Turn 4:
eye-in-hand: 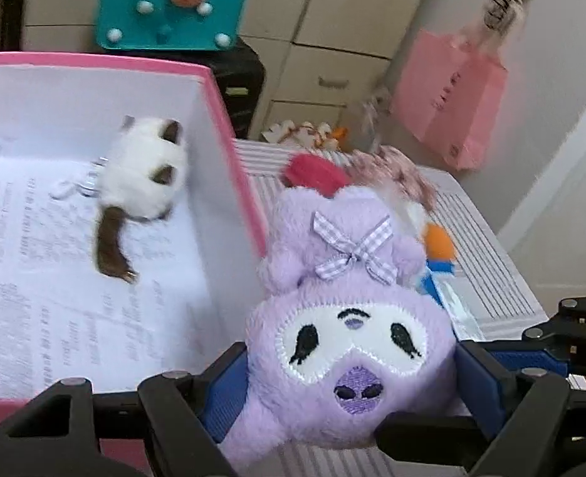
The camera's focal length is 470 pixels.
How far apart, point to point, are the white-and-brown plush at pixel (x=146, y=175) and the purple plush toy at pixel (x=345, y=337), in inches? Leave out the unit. 10
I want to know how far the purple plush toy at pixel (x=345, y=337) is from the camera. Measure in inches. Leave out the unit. 6
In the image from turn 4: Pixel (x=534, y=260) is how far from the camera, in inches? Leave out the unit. 44
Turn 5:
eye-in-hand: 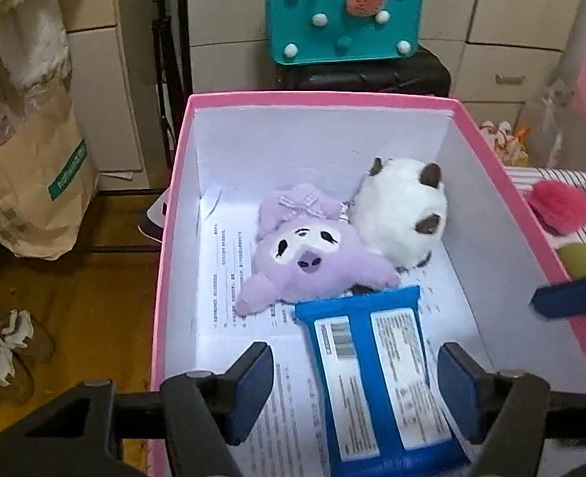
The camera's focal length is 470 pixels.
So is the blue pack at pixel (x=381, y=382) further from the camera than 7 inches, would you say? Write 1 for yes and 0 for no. 1
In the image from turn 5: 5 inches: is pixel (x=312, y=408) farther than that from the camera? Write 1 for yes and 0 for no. 1
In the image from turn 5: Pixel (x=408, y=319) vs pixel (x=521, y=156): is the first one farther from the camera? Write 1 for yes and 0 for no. 0
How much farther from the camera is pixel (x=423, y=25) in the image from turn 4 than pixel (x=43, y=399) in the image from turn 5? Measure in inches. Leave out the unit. 12
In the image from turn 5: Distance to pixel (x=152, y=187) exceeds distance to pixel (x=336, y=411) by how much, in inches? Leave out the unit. 43
